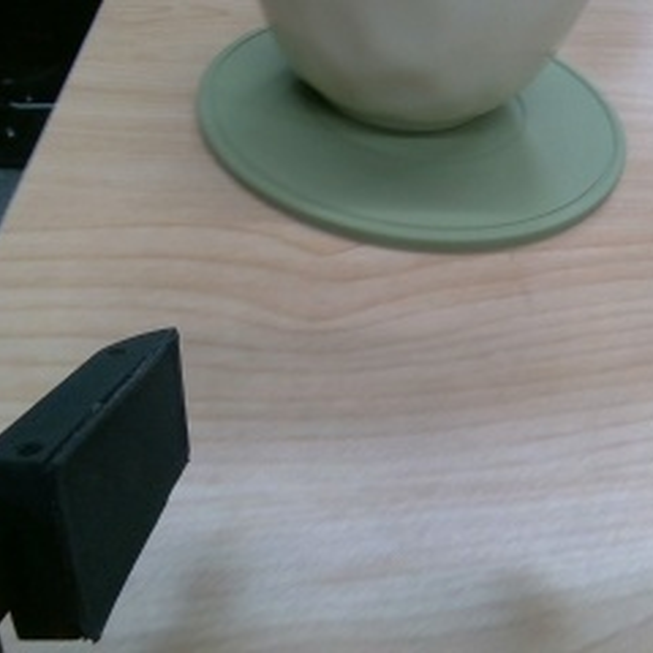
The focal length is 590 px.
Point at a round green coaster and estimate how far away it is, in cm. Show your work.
Position in the image: (485, 183)
Edges: (199, 125), (621, 168)
Size in the image = sqrt((621 - 199)**2 + (168 - 125)**2) = 424 px
True size ~ 14.6 cm
Depth = focal length * true size / size in the image = 590 * 14.6 / 424 = 20.3 cm
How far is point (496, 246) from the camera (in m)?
0.18
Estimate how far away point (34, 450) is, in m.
0.06
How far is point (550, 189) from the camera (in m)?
0.19
